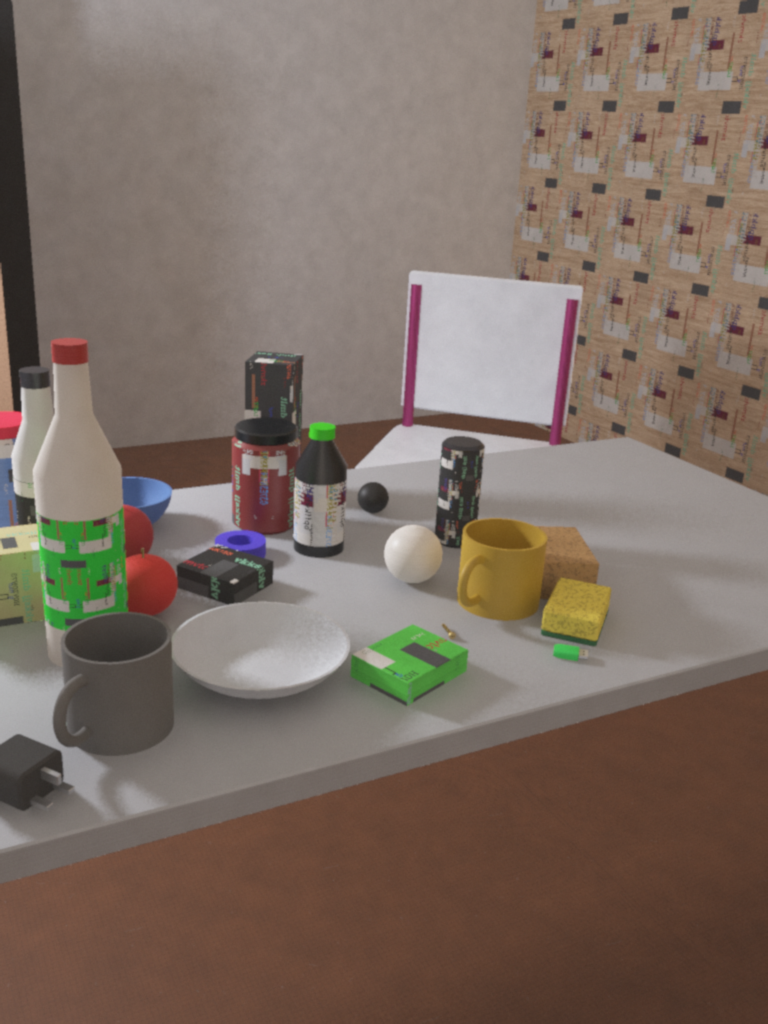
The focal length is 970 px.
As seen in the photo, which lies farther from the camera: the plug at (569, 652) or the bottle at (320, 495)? The bottle
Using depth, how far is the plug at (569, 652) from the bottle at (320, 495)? 35.1 cm
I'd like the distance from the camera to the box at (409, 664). 89.7 cm
